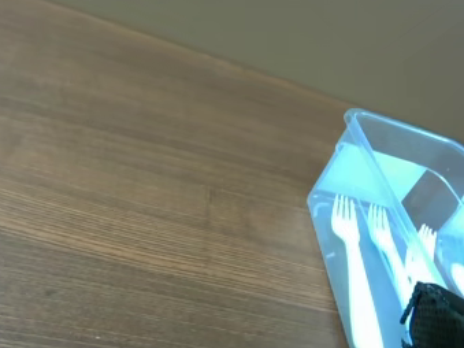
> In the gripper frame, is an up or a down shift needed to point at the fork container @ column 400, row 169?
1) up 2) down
2
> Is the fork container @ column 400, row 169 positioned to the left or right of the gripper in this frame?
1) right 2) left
1
